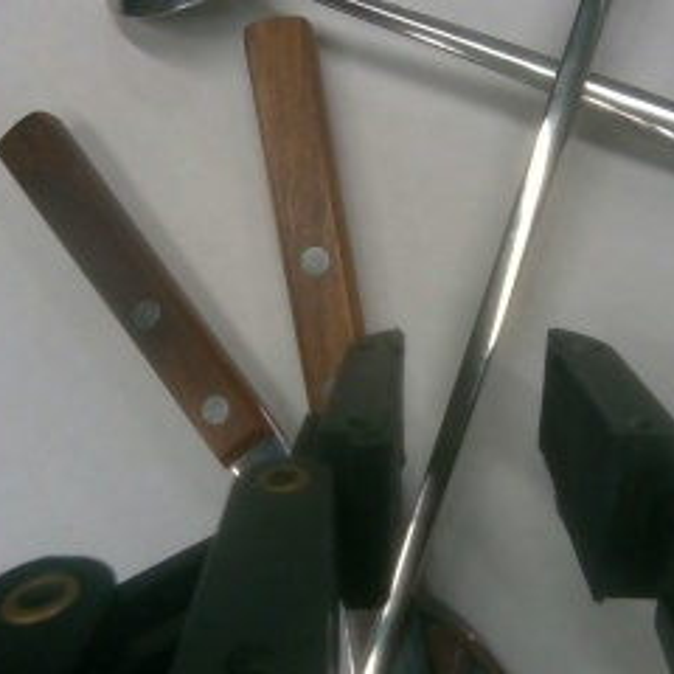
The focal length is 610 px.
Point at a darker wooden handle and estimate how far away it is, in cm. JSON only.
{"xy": [37, 150], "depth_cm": 14.2}
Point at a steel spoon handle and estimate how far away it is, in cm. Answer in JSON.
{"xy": [509, 245], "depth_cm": 13.3}
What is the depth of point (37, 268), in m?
0.15
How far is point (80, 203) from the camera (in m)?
0.14
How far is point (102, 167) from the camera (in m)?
0.15
